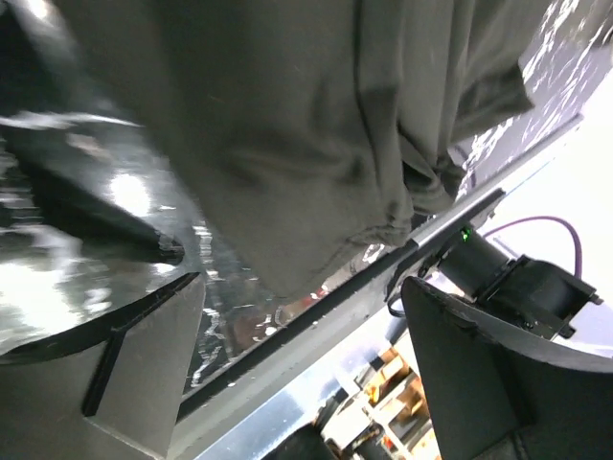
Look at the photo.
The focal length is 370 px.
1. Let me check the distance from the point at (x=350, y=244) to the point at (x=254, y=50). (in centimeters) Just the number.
15.9
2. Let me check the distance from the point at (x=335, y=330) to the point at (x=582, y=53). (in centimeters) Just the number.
33.0
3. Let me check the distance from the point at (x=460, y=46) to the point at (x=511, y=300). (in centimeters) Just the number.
28.0
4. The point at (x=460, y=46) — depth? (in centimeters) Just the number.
16.8
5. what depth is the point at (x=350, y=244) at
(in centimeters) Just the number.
24.6
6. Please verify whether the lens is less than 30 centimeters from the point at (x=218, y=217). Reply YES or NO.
YES
